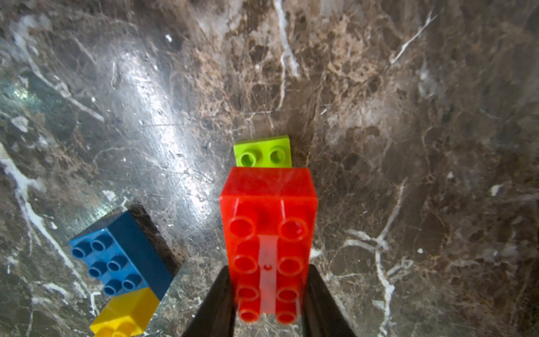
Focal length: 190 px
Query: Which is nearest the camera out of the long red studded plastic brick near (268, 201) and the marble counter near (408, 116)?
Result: the long red studded plastic brick
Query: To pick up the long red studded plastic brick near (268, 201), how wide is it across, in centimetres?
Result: approx. 3.2 centimetres
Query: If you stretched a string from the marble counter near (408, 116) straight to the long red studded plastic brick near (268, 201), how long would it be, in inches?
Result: approx. 3.9 inches
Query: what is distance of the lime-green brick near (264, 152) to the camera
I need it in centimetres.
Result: approx. 10.7 centimetres
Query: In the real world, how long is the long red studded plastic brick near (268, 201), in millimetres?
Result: approx. 64 millimetres
